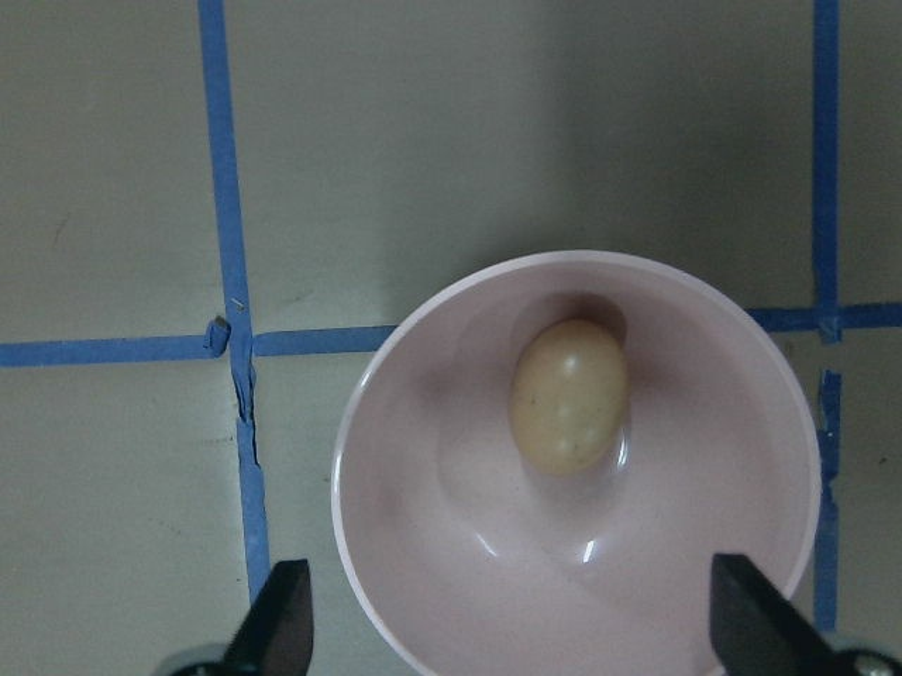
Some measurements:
**Question:** What forward advance puts the fingertips level with the egg? No need to be exact.
**Answer:** roughly 3 inches

**Question:** left or right of the jaws: the egg
**Answer:** right

**Question:** Determine whether the pink bowl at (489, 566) is within 2 inches of the end-effector fingertips. Answer yes or no.
**Answer:** no

